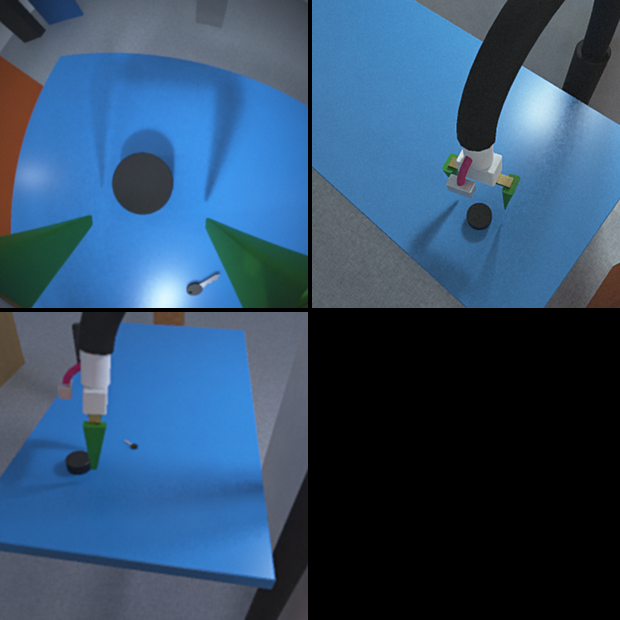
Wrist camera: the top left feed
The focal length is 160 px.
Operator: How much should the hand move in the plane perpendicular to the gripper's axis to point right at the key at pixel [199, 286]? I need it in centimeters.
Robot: The gripper is lined up with the key at pixel [199, 286] once it moves 5.4 centimetres to the right and 8.4 centimetres down.
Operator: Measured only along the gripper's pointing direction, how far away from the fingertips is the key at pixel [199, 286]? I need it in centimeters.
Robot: Ignoring sideways offset, the key at pixel [199, 286] is ahead of the fingertips along the approach axis by 0.5 centimetres.
